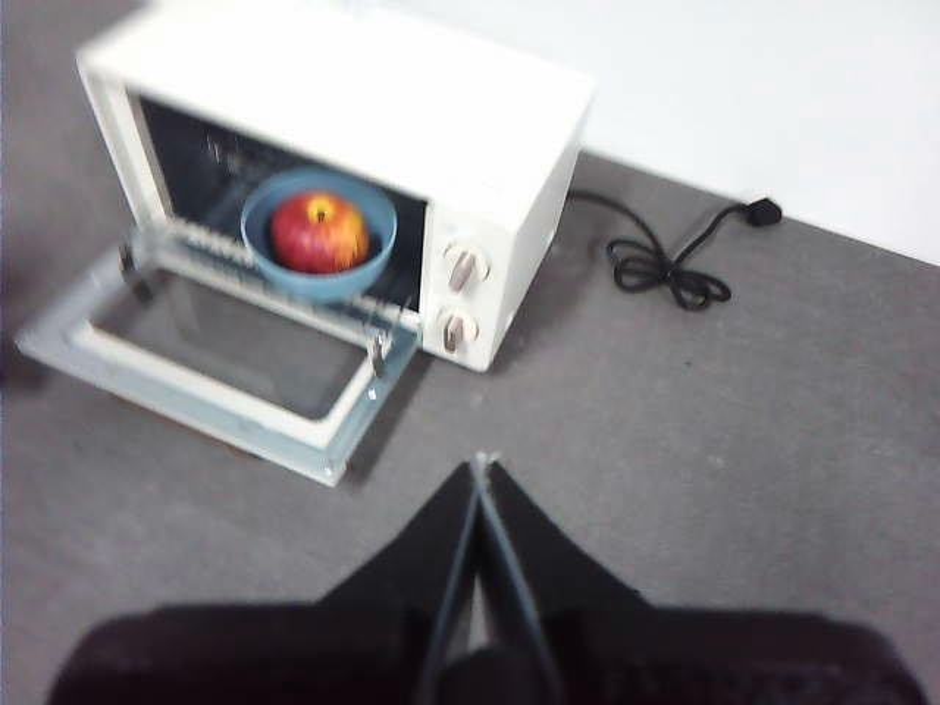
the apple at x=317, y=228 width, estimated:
7.6 centimetres
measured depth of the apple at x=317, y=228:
51.7 centimetres
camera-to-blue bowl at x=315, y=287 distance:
50.7 centimetres
